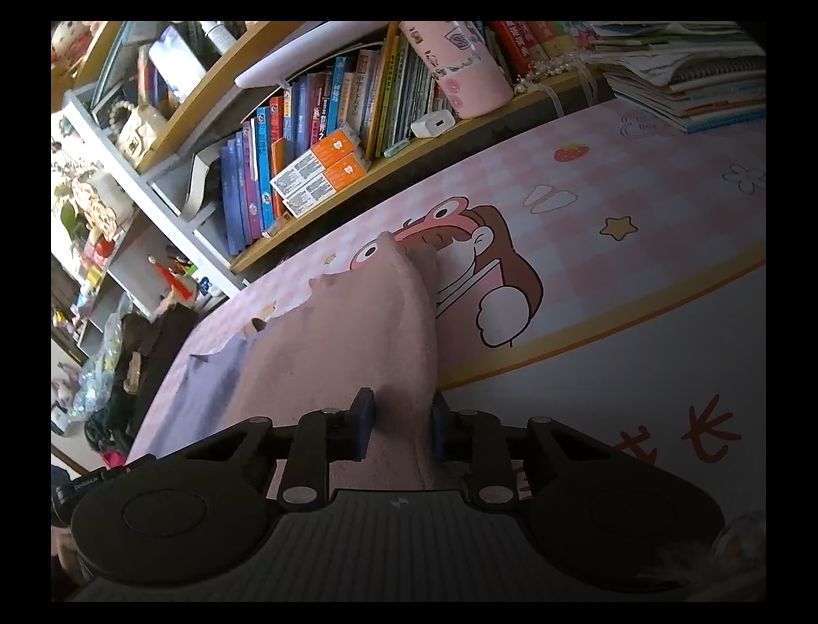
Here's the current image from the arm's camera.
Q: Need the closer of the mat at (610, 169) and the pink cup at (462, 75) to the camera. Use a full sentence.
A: Of the two, the mat at (610, 169) and the pink cup at (462, 75), the one nearest the camera is the mat.
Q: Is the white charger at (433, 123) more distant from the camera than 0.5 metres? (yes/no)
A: No.
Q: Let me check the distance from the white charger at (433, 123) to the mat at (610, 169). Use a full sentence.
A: The white charger at (433, 123) and the mat at (610, 169) are 0.251 metres apart.
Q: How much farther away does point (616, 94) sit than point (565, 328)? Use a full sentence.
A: With point (565, 328) set to zero depth, point (616, 94) sits at 0.132 metres.
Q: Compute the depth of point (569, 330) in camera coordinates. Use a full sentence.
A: The photo places point (569, 330) at a depth of 0.153 metres.
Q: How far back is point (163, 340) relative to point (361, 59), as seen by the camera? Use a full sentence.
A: Compared with point (361, 59), point (163, 340) is farther from the lens by 0.242 metres.
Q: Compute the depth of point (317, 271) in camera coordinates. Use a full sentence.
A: From the lens, point (317, 271) is about 0.413 metres away.
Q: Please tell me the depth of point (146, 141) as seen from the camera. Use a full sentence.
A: The z-distance from the camera to point (146, 141) is 0.405 metres.
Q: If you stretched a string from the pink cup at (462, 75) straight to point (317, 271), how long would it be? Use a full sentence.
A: In the real scene, the pink cup at (462, 75) and point (317, 271) are separated by 0.311 metres, point to point.
